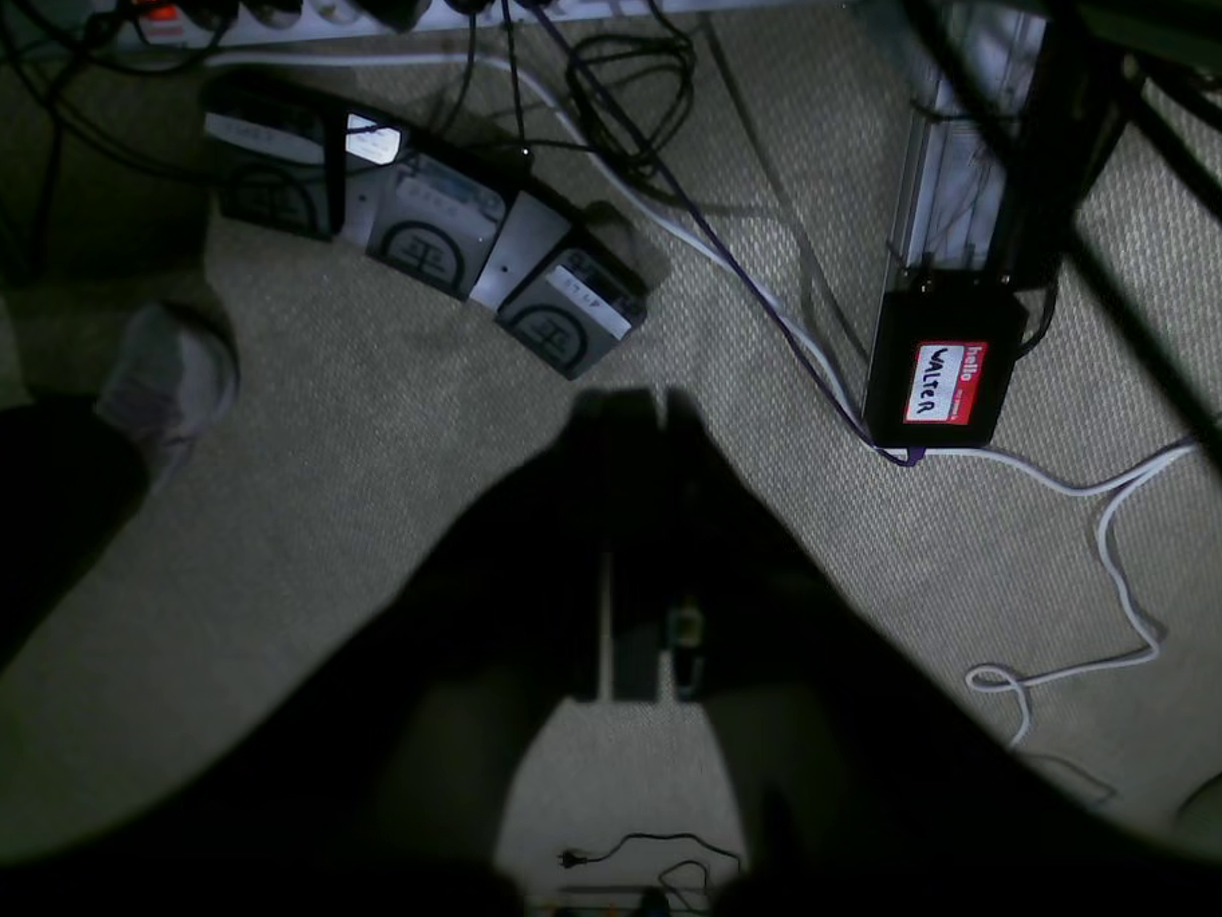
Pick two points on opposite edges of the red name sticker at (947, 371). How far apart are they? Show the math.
Real size ≈ 6.4 cm
Endpoints: (937, 423), (954, 343)
Size in the image = sqrt((954 - 937)^2 + (423 - 343)^2) = 82 px
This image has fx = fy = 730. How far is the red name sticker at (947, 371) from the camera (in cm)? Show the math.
Distance = focal length * real size / size in the image = 730 * 6.4 / 82 = 57.0 cm
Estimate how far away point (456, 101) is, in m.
0.514
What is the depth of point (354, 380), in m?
0.637
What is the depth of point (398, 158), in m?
0.515
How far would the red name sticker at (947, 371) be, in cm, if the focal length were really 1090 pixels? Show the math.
Distance = focal length * real size / size in the image = 1090 * 6.4 / 82 = 85.1 cm
